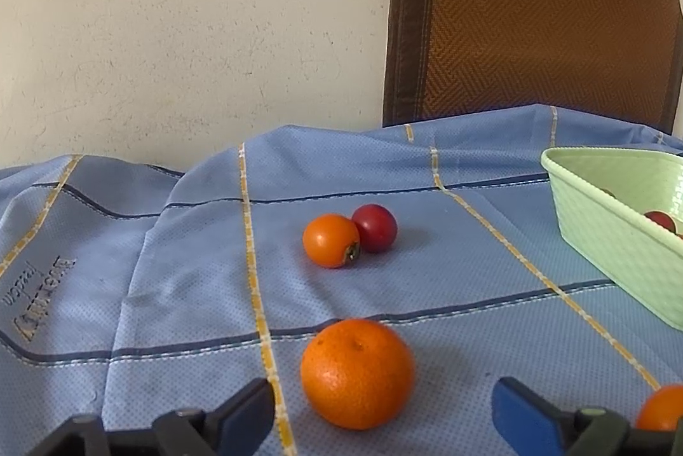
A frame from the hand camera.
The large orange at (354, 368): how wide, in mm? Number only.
38
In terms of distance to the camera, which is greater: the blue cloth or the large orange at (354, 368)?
blue cloth
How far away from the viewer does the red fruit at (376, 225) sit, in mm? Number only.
261
